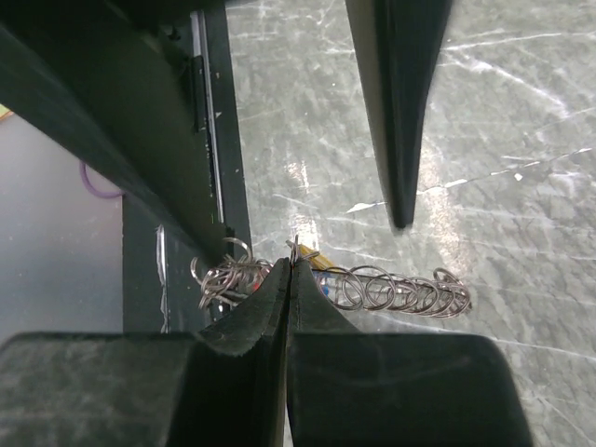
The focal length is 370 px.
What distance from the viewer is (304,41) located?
0.434 metres

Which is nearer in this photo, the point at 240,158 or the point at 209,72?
the point at 240,158

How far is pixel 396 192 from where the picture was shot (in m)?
0.098

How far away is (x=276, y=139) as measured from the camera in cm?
40.4

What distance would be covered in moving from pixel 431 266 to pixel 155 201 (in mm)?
272

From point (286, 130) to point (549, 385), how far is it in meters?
0.328

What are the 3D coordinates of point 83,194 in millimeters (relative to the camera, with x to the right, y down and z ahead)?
(-281, -35, 461)

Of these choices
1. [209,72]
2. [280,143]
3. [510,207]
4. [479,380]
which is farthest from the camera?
[209,72]

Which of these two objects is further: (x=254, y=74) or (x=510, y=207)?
(x=254, y=74)

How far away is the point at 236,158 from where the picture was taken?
1.359 feet

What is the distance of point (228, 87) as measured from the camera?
0.450 m

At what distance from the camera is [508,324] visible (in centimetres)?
28.6

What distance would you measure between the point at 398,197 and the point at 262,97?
364 millimetres

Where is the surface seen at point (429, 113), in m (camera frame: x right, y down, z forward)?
(0.123, -0.107, 0.359)

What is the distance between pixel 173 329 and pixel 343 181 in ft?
0.740

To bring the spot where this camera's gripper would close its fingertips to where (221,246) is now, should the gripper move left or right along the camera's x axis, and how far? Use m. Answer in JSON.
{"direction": "left", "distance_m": 0.021}

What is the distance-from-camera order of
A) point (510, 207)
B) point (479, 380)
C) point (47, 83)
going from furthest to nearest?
point (510, 207) > point (47, 83) > point (479, 380)

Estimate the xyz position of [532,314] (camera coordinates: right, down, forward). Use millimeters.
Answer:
(177, 72, 283)

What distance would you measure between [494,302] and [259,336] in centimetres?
27.6

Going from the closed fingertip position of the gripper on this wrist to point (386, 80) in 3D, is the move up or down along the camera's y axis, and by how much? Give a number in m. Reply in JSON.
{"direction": "up", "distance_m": 0.048}

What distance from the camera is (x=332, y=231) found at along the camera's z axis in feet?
1.155

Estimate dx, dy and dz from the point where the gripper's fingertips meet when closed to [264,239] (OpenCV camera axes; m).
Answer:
(-0.035, 0.000, 0.222)

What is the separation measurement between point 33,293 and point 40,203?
0.122m

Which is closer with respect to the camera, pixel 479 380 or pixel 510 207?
pixel 479 380

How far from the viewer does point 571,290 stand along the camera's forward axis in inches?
11.04

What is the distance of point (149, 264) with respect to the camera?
1.306 feet

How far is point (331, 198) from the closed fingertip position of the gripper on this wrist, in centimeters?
22.0
